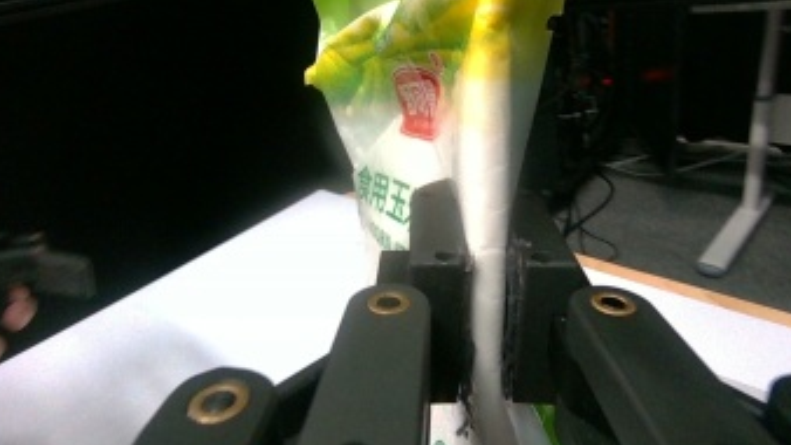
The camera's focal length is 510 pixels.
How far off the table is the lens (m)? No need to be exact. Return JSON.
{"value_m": 0.32}
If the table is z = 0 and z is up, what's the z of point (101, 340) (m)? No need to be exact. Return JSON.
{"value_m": 0.00}
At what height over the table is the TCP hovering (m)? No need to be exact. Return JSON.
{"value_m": 0.27}
